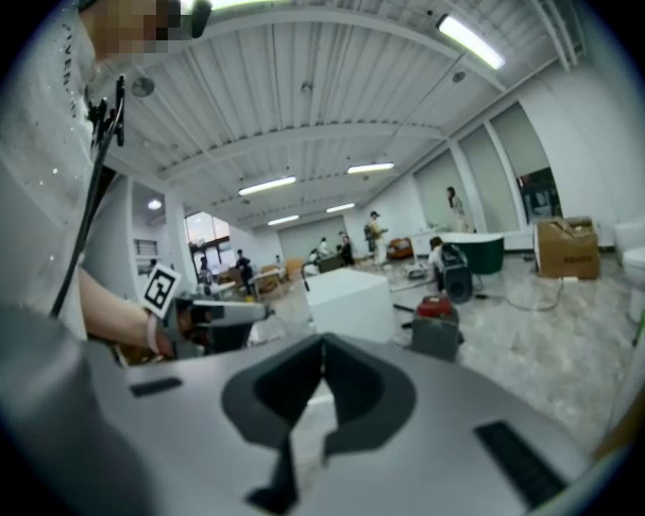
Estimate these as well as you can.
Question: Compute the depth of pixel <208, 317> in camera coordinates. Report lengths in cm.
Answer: The camera is 18cm from pixel <208, 317>.

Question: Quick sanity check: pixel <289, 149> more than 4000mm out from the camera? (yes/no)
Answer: no

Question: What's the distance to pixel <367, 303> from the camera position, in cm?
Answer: It's about 131cm away.

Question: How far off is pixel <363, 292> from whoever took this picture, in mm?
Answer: Roughly 1298mm from the viewpoint.

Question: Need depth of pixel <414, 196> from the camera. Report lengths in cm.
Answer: I'd estimate 439cm.

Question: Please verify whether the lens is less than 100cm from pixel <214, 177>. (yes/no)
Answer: no

